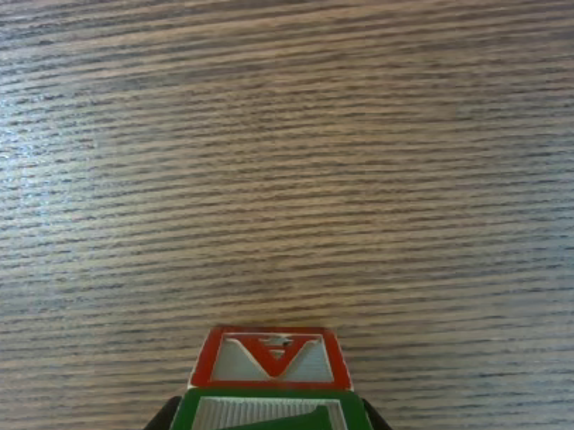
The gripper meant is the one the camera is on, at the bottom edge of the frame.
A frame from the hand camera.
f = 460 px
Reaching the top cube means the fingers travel 0.4 cm to the right, 1.3 cm up and 0.4 cm forward.
